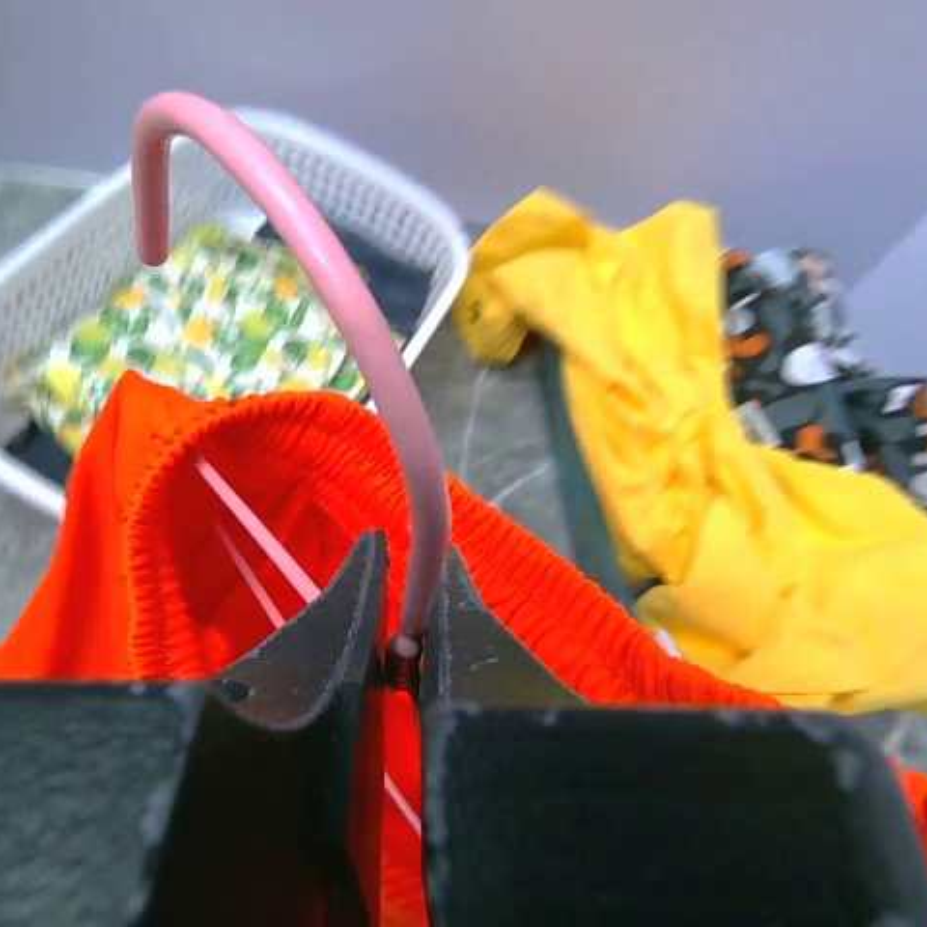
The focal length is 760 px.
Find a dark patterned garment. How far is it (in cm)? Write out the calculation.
Position in the image: (810, 396)
Endpoints: (726, 273), (925, 507)
Size in the image = sqrt((925 - 726)^2 + (507 - 273)^2) = 307 px
Physical size: about 22.8 cm
Depth = focal length * physical size / size in the image = 760 * 22.8 / 307 = 56.4 cm
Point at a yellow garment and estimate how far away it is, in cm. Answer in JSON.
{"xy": [819, 589], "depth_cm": 46.3}
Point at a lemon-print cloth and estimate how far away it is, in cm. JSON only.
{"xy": [217, 323], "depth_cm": 54.3}
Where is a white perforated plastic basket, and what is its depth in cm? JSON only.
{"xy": [68, 269], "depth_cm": 49.9}
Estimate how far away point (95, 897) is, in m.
0.029
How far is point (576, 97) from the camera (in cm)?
58.9
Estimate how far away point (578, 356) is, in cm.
50.4
